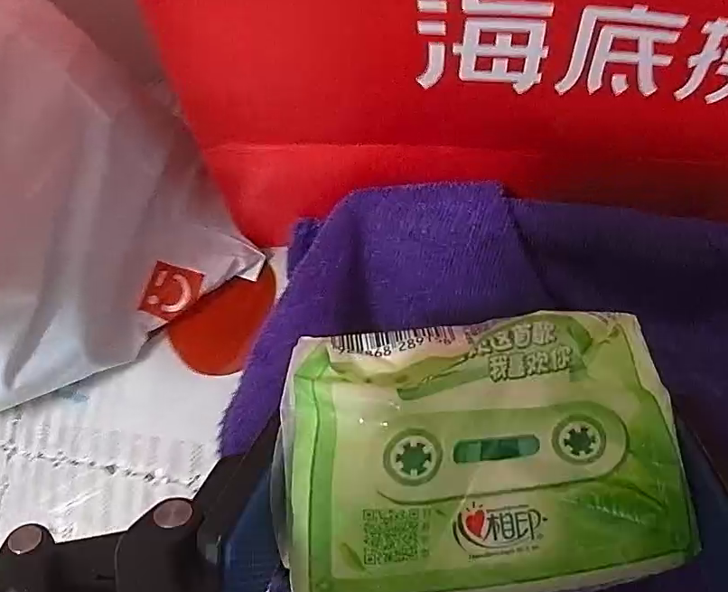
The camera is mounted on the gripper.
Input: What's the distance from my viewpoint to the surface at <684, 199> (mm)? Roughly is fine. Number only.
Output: 158
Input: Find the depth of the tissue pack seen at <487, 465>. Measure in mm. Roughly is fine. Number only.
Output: 88
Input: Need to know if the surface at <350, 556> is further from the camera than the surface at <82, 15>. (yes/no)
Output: no
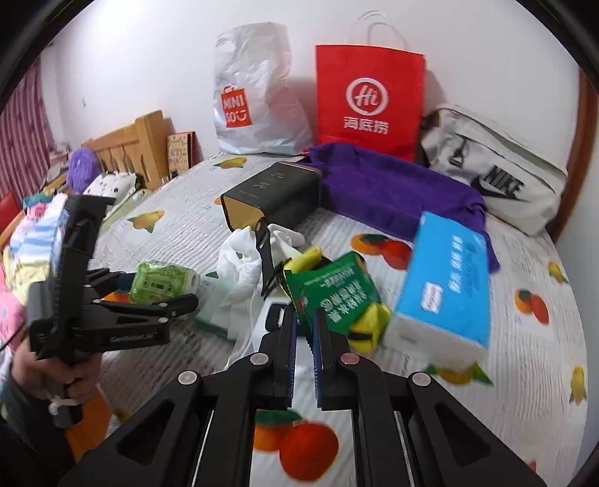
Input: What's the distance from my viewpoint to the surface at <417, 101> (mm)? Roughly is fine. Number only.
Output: 343
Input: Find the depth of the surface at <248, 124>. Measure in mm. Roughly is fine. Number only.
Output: 442
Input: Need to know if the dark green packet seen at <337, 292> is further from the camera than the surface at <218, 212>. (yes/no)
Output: no
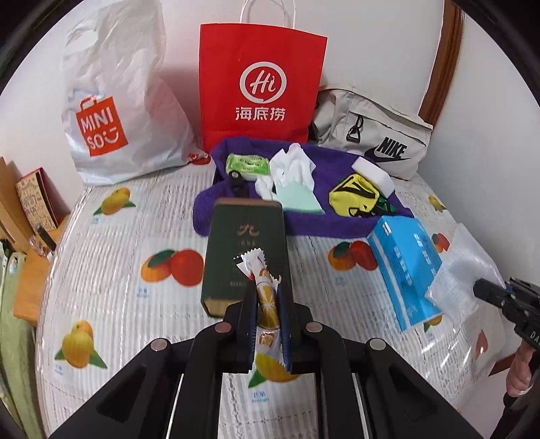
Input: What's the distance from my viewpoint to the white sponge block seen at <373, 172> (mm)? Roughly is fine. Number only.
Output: 321
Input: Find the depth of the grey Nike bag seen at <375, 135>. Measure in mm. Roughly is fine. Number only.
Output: 374
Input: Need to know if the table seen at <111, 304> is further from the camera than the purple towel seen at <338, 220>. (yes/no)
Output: no
